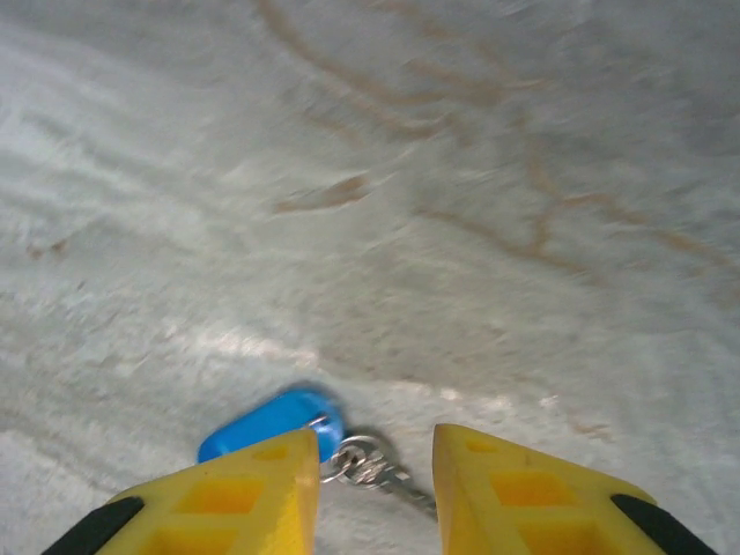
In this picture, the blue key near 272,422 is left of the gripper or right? The answer is left.
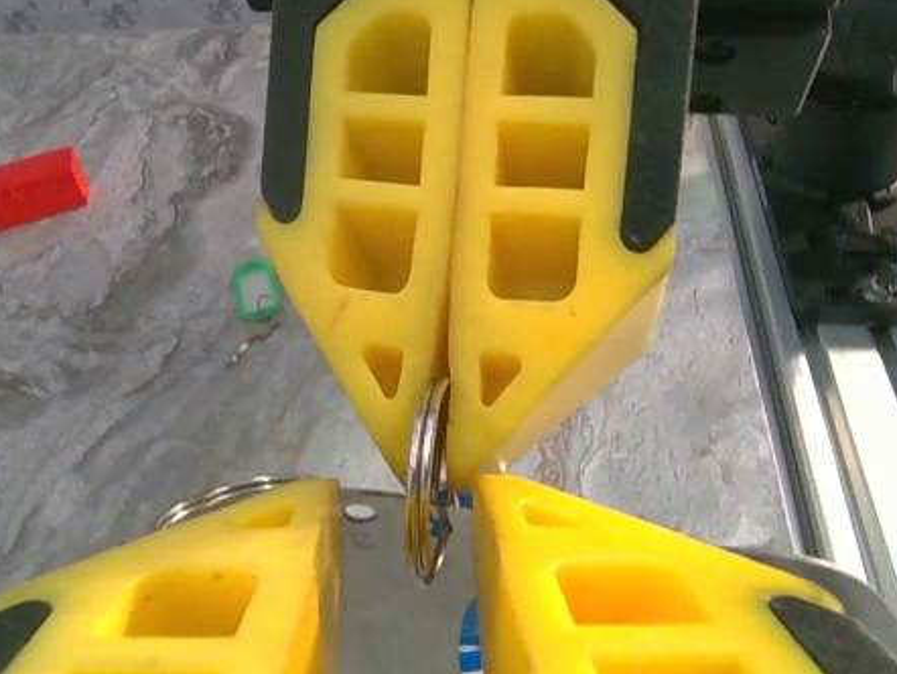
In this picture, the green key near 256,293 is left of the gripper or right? The answer is left.
